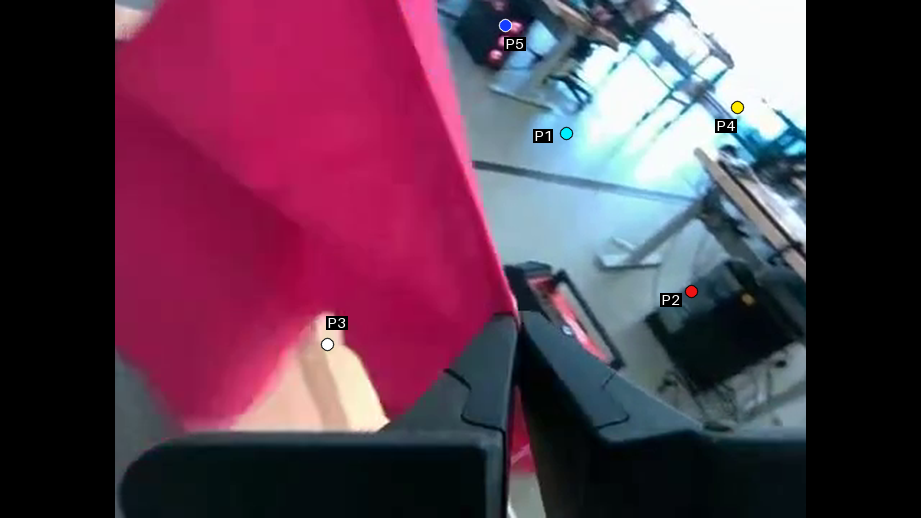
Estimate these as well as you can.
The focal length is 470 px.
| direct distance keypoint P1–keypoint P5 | 3.2 ft |
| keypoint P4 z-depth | 13.9 ft |
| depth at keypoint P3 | 1.7 ft |
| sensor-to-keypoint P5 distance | 11.9 ft |
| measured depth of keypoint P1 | 12.5 ft |
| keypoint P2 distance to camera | 8.2 ft |
